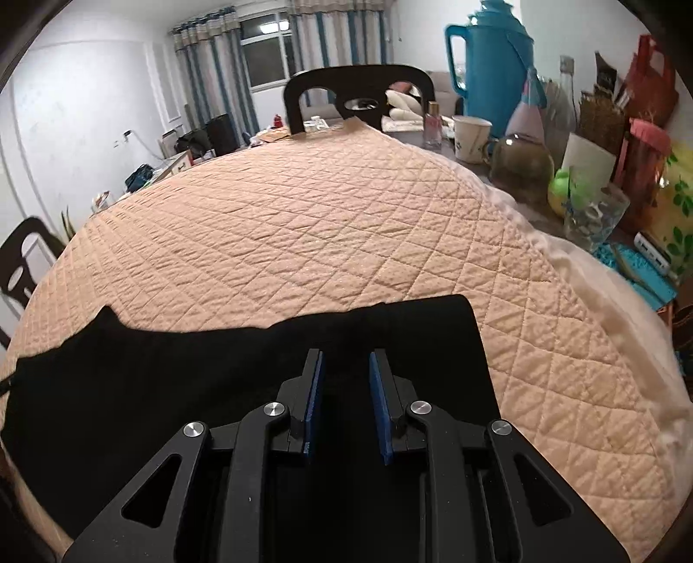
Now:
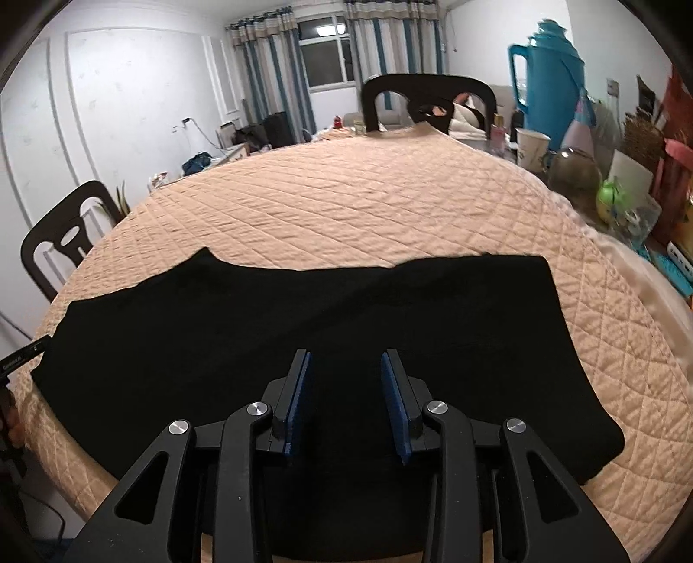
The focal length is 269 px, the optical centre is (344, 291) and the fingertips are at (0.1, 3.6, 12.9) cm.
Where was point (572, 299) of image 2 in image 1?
[511, 339]
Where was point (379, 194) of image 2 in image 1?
[283, 216]
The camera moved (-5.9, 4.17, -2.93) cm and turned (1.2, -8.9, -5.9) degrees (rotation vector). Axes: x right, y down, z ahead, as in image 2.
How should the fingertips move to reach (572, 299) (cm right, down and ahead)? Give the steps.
In image 1: (511, 339)
Lens distortion: too large to triangulate
Depth by eye: about 16.4 cm
Right of the camera: about 19.2 cm
Down from the camera: about 0.7 cm
Offset = (right, down, depth) - fingertips = (19.2, 0.7, 16.4) - (0.1, 3.6, 12.9) = (19.1, -2.9, 3.5) cm
Between the fingers? no
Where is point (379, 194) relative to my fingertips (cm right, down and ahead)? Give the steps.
In image 1: (283, 216)
Lens distortion: too large to triangulate
Depth by eye: about 33.0 cm
Right of the camera: about 4.6 cm
Down from the camera: about -12.5 cm
Offset = (right, down, depth) - fingertips = (4.6, -12.5, 33.0) - (0.1, 3.6, 12.9) = (4.5, -16.1, 20.1) cm
Between the fingers? no
